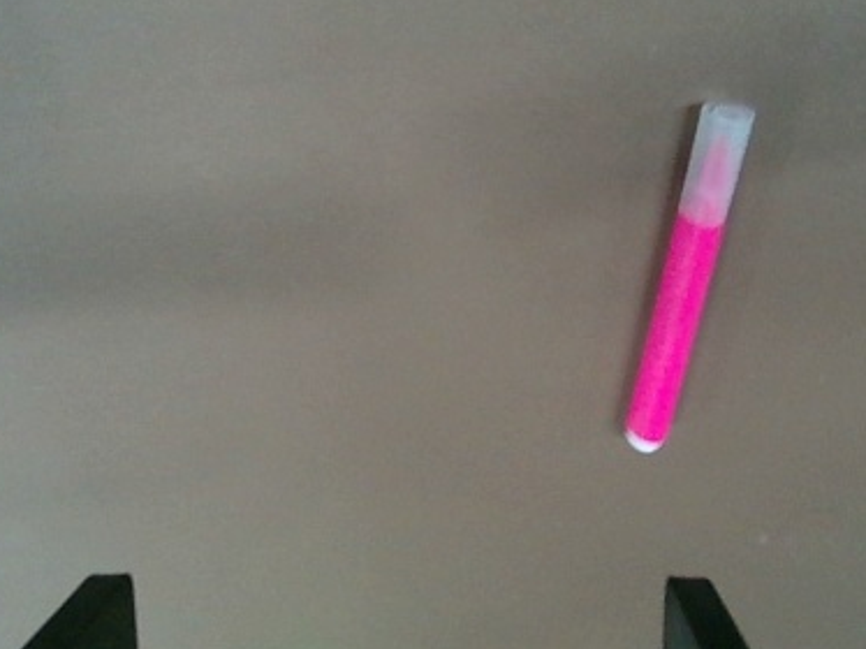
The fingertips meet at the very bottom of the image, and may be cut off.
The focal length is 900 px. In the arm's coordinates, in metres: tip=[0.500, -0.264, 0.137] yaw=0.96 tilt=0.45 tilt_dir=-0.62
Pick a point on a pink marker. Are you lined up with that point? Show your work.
Pink marker: at (723, 126)
Going straight down, the gripper lands at: (423, 247)
Offset right in the picture ~ 0.091 m
Offset up in the picture ~ 0.042 m
Picture right, in the arm's axes = (cos(yaw), sin(yaw)) = (cos(0.96), sin(0.96)) = (0.574, 0.819)
Picture up, in the arm's axes = (-sin(yaw), cos(yaw)) = (-0.819, 0.574)
Move = offset right * picture right + offset up * picture up = 0.091 * (0.574, 0.819) + 0.042 * (-0.819, 0.574) = (0.018, 0.099) m
Target = tip + move = (0.500, -0.264) + (0.018, 0.099) = (0.518, -0.165) m
Length of the move = sqrt(0.018**2 + 0.099**2) = 0.101 m
Lined up (within 0.02 m)? 0.101 >= 0.02, so no
